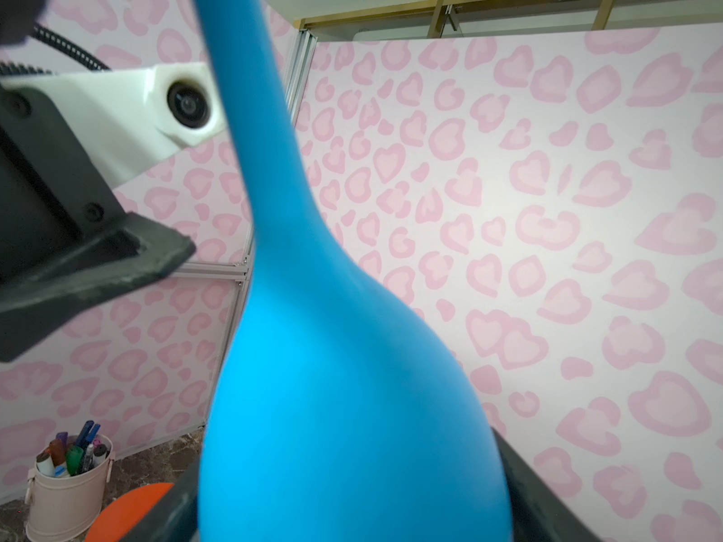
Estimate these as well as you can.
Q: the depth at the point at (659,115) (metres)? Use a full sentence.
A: The point at (659,115) lies at roughly 0.403 metres from the camera.
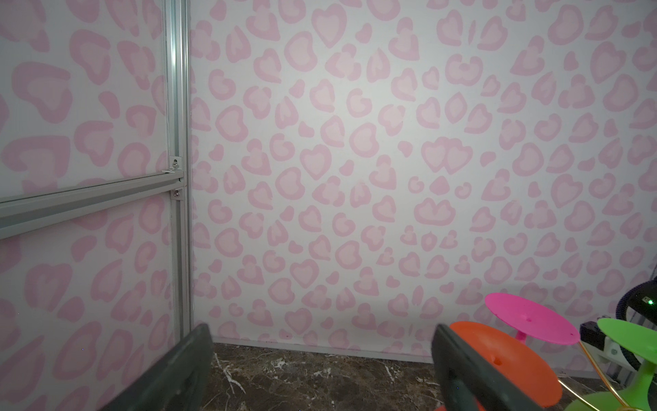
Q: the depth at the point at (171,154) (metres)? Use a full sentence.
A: The point at (171,154) lies at roughly 0.490 metres from the camera.
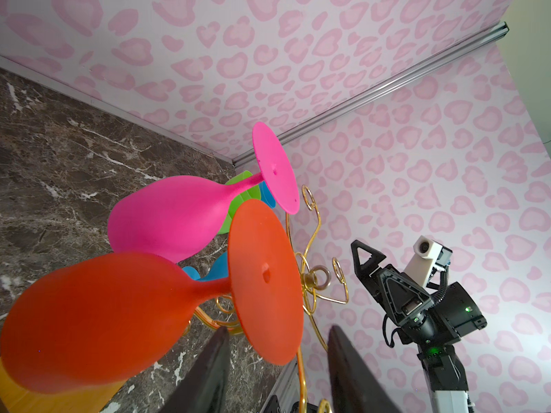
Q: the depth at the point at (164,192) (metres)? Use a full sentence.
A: The point at (164,192) lies at roughly 0.206 metres from the camera.
